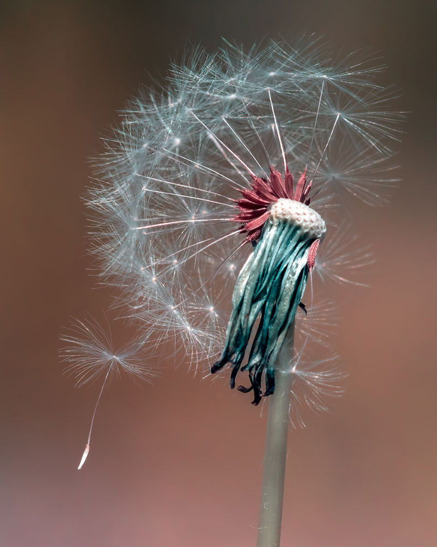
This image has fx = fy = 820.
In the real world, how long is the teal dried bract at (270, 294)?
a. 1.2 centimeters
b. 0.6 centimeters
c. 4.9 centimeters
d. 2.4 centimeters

d.

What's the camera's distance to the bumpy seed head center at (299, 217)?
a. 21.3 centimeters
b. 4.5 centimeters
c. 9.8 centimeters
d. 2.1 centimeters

c.

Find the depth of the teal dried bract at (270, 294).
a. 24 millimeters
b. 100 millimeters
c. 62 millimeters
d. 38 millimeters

b.

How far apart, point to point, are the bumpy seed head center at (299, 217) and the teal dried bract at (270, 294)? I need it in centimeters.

1.0 centimeters

